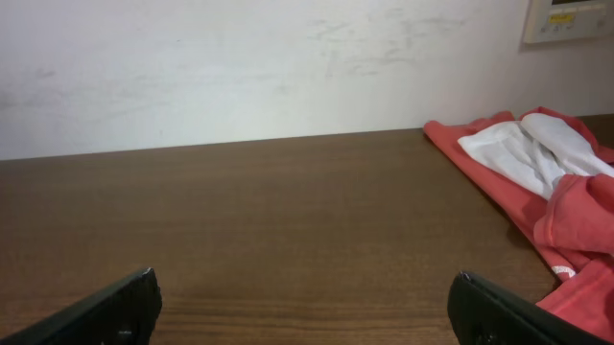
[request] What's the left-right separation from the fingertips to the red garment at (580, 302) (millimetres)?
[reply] 230 mm right to line up with the red garment at (580, 302).
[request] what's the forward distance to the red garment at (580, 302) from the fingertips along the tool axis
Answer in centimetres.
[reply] Estimated 11.9 cm.
